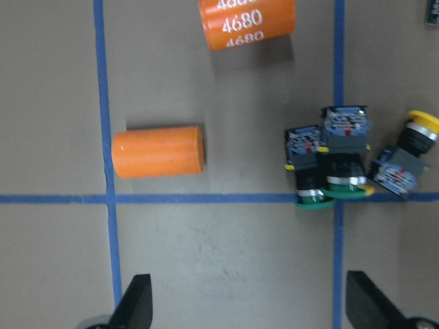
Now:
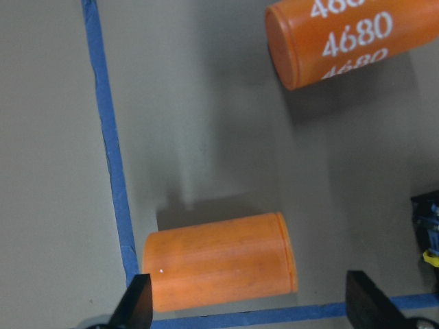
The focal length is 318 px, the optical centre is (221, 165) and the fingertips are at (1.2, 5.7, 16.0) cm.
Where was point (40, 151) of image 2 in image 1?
[57, 76]
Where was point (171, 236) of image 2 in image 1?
[130, 133]
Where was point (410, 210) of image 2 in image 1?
[283, 138]
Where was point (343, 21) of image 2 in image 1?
[234, 12]
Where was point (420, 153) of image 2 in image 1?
[291, 103]
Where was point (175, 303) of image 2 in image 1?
[129, 171]
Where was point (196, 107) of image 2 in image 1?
[157, 58]
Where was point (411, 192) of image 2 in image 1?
[284, 127]
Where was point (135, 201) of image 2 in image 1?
[114, 115]
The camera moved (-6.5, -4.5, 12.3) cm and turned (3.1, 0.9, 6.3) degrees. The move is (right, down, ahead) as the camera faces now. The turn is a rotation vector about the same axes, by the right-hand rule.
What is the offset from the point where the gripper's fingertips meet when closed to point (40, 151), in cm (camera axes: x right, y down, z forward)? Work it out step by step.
In image 1: (57, 76)
Lens distortion: small
Without the rotation = (57, 76) rotated by (-3.1, -0.9, -6.3) degrees = (45, 112)
Disparity in y = 112 − 151 = -39 px
Pixels from centre = 112 − 165 = -53 px
Depth = (focal length × move down − pixels from centre × move ahead) ÷ disparity = (318 × (-4.5) − (-53) × 12.3) ÷ (-39) = (-1431 − (-651.9)) ÷ (-39) = -779.1 ÷ (-39) = 20.0 cm
Right of the camera = (x − centre x) × depth ÷ focal length = (40 − 221) × 20.0 ÷ 318 = -11.4 cm
Down from the camera = (y − centre y) × depth ÷ focal length = (151 − 165) × 20.0 ÷ 318 = -0.9 cm
Offset = (right, down, depth) − fingertips = (-11.4, -0.9, 20.0) − (1.2, 5.7, 16.0) = (-12.6, -6.6, 4.0) cm
Between the fingers? no
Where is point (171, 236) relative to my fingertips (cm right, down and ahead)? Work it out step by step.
In image 1: (130, 133)
Lens distortion: small
Without the rotation = (130, 133) rotated by (-3.1, -0.9, -6.3) degrees = (123, 161)
Disparity in y = 161 − 236 = -75 px
Pixels from centre = 161 − 165 = -4 px
Depth = (focal length × move down − pixels from centre × move ahead) ÷ disparity = (318 × (-4.5) − (-4) × 12.3) ÷ (-75) = (-1431 − (-49.2)) ÷ (-75) = -1381.8 ÷ (-75) = 18.4 cm
Right of the camera = (x − centre x) × depth ÷ focal length = (171 − 221) × 18.4 ÷ 318 = -2.9 cm
Down from the camera = (y − centre y) × depth ÷ focal length = (236 − 165) × 18.4 ÷ 318 = 4.1 cm
Offset = (right, down, depth) − fingertips = (-2.9, 4.1, 18.4) − (1.2, 5.7, 16.0) = (-4.1, -1.6, 2.4) cm
Between the fingers? no
